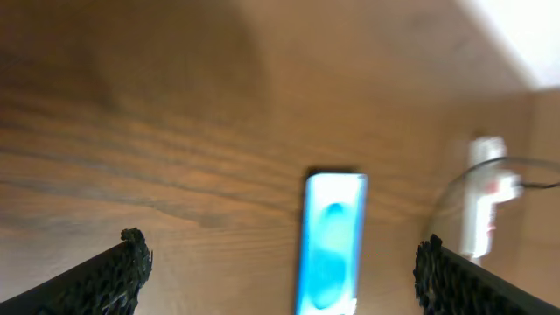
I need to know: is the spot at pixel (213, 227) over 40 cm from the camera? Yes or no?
no

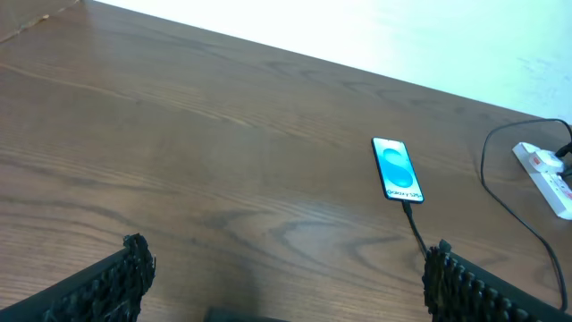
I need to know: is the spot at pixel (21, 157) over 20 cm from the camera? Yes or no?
yes

